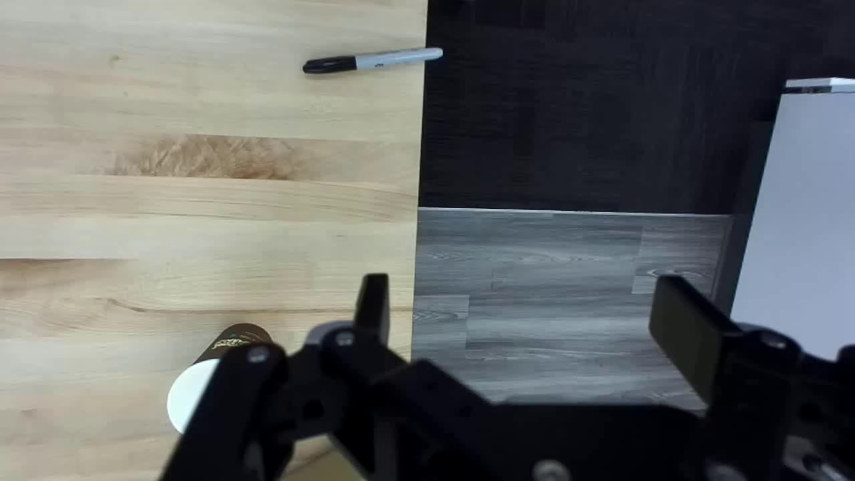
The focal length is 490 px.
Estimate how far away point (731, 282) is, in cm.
164.7
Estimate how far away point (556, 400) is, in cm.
171.8
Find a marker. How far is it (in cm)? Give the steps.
Location: (369, 61)
Edges: (302, 67), (442, 53)
Apparent size = √((442 - 302)² + (67 - 53)²) = 141 px
Actual size ≈ 13.7 cm
Distance from the camera = focal length × actual size / apparent size = 490 × 13.7 / 141 = 47.6 cm
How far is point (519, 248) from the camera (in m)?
1.54
